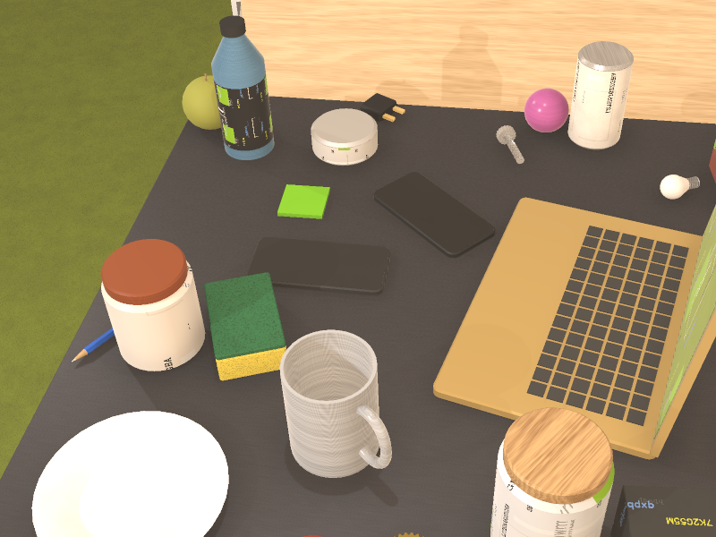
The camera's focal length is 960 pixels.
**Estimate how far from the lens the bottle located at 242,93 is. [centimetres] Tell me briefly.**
About 117.2 cm.

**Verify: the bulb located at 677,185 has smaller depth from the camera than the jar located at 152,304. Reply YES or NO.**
NO.

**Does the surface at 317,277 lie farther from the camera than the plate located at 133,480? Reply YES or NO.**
YES.

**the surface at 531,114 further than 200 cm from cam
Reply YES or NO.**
NO.

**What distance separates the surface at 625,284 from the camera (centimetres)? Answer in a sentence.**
That's 103.0 cm.

